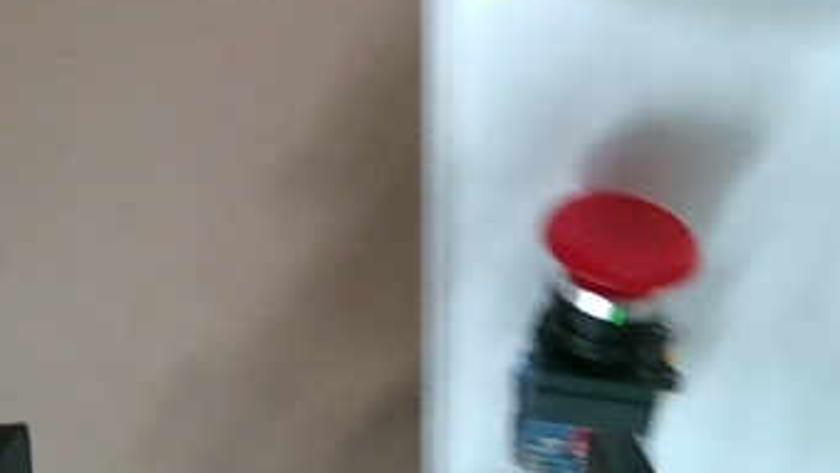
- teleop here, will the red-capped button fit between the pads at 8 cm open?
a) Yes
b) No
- a
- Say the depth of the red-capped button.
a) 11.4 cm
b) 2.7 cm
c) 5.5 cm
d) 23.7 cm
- d
